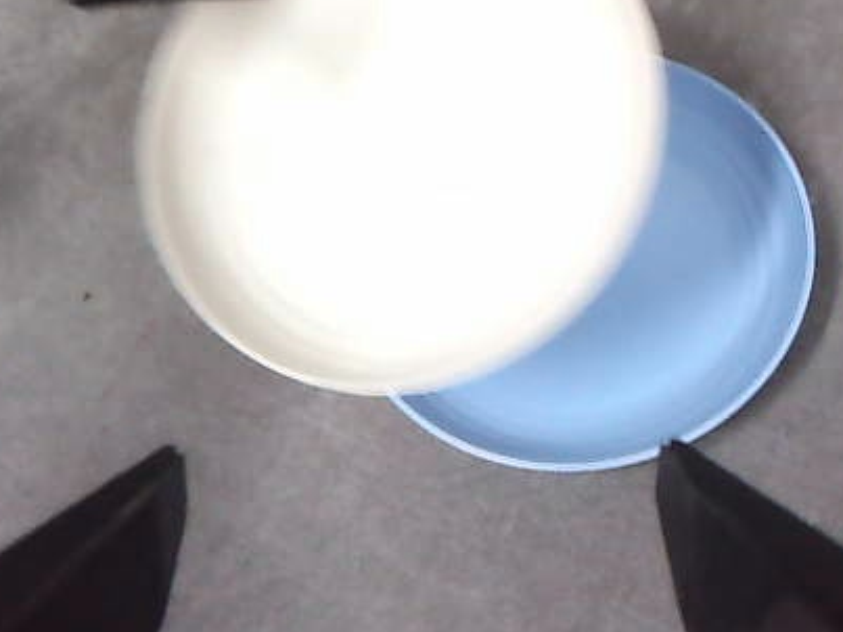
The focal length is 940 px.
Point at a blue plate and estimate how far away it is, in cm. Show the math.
Position in the image: (693, 323)
Edges: (516, 465), (781, 144)
Apparent size = √((781 − 516)² + (465 − 144)²) = 416 px
Physical size ≈ 17.4 cm
Depth = focal length × physical size / apparent size = 940 × 17.4 / 416 = 39.3 cm
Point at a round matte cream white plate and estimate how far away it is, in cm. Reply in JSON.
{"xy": [400, 145], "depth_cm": 36.4}
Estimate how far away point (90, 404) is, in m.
0.450
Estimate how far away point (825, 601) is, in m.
0.082
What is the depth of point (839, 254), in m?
0.397
